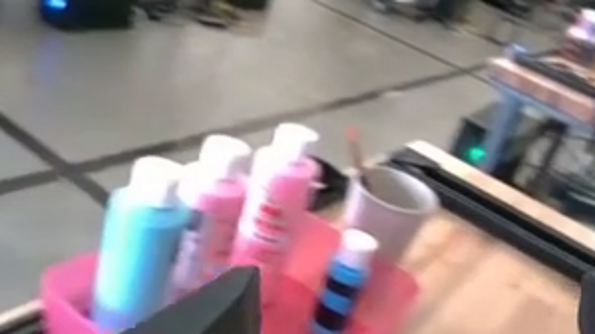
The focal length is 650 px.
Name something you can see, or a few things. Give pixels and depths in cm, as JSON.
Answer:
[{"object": "teal tall bottle", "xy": [136, 249], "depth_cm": 41.0}]

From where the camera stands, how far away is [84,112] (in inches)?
109.80

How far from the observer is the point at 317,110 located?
3513 mm

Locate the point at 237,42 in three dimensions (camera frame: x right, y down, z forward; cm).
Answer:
(-36.4, -78.2, 417.5)

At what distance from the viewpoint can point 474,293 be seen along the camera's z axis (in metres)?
0.685

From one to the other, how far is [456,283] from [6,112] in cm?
232.4

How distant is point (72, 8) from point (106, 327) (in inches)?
134.59

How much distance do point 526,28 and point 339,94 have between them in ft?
8.043

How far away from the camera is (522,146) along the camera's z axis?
223.8cm

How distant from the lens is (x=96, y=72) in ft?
10.446

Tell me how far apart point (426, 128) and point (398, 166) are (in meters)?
2.889

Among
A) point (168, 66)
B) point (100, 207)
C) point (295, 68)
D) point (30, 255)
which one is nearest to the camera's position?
point (30, 255)

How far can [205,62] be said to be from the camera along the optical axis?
3.706 metres

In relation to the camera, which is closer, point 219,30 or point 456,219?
point 456,219

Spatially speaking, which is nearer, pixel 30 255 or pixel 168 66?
pixel 30 255

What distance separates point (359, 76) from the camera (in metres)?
4.181

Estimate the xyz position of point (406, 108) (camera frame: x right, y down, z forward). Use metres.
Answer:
(0.672, -0.355, 3.899)

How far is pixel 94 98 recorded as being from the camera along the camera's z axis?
2.931 metres
